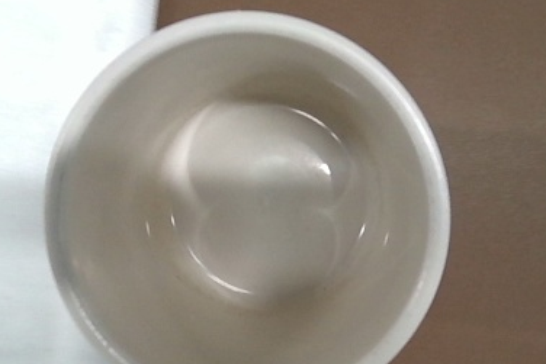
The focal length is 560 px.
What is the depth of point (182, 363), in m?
0.154
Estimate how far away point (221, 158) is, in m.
0.204
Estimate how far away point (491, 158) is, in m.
0.261
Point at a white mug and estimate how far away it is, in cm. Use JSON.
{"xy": [249, 203], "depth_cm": 20.8}
